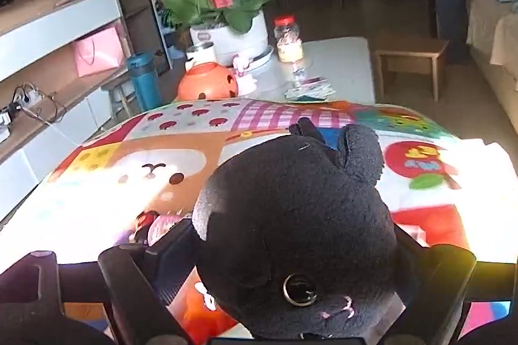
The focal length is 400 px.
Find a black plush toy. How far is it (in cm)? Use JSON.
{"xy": [294, 223], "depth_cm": 10.6}
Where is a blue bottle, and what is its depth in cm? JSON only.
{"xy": [140, 65], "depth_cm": 86.8}
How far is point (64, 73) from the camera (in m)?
2.220
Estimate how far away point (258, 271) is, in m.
0.104
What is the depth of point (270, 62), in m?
1.311
